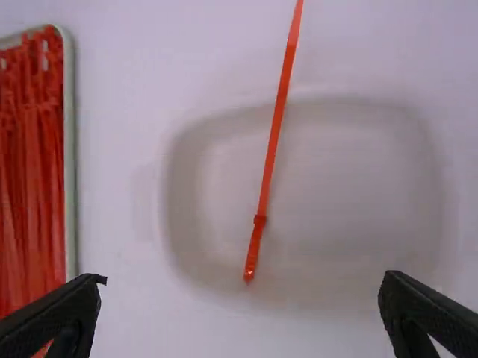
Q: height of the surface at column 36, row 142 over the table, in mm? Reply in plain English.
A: The surface at column 36, row 142 is 19 millimetres above the table.
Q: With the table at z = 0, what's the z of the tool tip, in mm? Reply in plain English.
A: The tool tip's height over the table is 135 millimetres.
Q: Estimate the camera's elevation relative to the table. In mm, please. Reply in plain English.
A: The lens's height over the table is 226 millimetres.
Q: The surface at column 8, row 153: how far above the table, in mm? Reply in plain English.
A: Relative to the table, the height of the surface at column 8, row 153 is 17 millimetres.
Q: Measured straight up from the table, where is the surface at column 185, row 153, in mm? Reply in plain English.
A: Relative to the table, the height of the surface at column 185, row 153 is 25 millimetres.
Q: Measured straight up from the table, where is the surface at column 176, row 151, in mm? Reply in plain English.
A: The surface at column 176, row 151 is 34 millimetres above the table.
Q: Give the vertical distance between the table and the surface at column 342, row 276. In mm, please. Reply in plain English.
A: Measured up from the table, the surface at column 342, row 276 is at 0 millimetres.
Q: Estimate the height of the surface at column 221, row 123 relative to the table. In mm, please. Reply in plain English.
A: Relative to the table, the height of the surface at column 221, row 123 is 23 millimetres.
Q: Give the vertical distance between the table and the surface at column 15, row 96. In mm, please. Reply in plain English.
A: Relative to the table, the height of the surface at column 15, row 96 is 18 millimetres.
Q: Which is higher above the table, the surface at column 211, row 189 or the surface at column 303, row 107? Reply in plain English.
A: Of the surface at column 211, row 189 and the surface at column 303, row 107, the surface at column 303, row 107 is higher.
